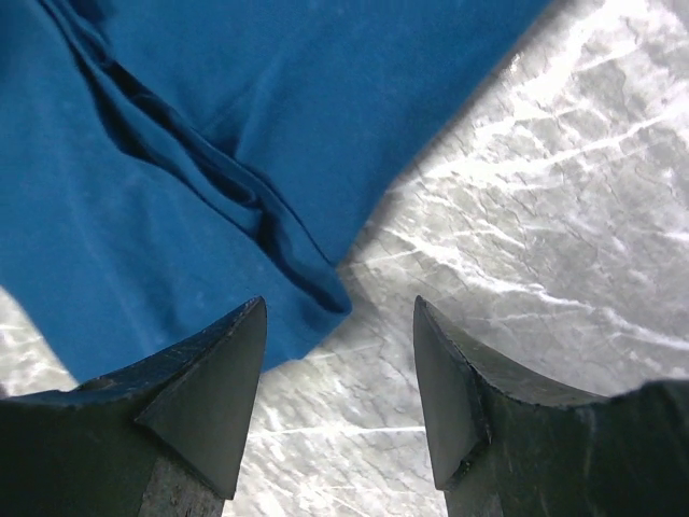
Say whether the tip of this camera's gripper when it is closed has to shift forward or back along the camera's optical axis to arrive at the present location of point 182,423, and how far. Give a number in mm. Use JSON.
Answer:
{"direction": "back", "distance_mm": 72}

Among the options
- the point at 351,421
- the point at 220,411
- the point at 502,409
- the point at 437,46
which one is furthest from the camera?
the point at 351,421

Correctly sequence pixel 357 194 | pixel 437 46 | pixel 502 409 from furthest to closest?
pixel 357 194 > pixel 437 46 > pixel 502 409

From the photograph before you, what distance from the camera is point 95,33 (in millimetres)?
178

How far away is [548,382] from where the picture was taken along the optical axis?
78 mm

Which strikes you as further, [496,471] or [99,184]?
[99,184]

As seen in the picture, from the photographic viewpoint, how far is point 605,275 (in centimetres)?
14.4

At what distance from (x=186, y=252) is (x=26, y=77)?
0.413ft

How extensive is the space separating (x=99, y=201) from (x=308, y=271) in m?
0.12

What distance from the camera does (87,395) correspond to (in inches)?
2.51

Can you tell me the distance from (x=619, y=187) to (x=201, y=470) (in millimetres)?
144

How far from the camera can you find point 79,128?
0.671ft

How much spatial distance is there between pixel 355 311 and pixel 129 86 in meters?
0.14

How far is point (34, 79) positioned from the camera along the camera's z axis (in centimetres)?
21.0

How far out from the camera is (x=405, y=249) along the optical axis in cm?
17.0

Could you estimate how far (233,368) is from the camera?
0.11 m

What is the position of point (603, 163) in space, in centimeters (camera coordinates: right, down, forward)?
(8.1, -3.0, 13.6)

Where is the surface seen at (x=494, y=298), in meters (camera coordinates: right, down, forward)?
(0.054, 0.016, 0.161)

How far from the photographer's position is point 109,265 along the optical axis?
21.2 centimetres

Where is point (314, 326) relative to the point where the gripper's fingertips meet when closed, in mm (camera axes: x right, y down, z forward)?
(-10, 10, 25)

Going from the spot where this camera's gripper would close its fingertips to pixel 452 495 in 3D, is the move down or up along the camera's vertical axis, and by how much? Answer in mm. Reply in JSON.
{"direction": "down", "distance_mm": 33}

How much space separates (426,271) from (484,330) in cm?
3.2

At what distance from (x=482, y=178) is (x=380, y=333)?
0.256 feet

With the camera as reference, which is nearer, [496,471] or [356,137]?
[496,471]

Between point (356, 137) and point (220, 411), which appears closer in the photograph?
point (220, 411)

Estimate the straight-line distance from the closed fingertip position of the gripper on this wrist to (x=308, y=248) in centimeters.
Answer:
3.3

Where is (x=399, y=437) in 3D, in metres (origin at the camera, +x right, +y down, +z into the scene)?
(0.022, 0.084, 0.195)
